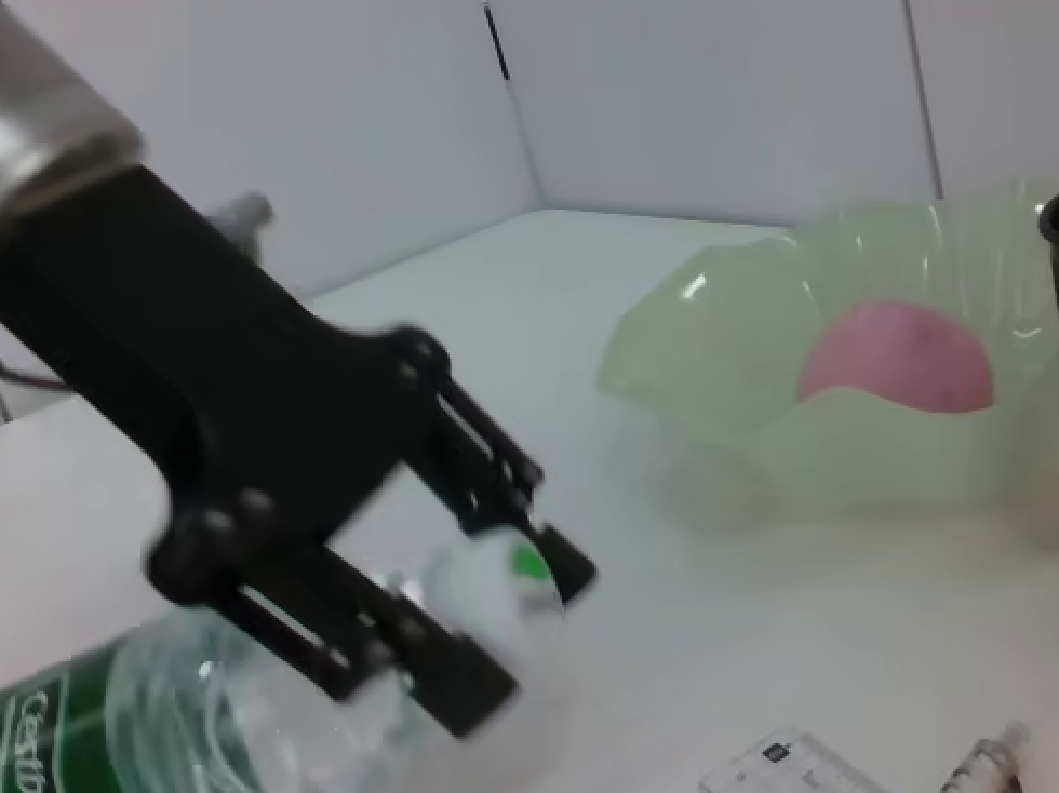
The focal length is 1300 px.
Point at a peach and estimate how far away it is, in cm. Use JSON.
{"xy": [895, 355], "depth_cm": 44.1}
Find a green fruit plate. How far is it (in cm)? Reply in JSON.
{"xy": [753, 364], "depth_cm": 52.1}
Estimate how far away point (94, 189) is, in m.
0.28
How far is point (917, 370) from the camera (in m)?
0.44
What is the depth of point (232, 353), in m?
0.28
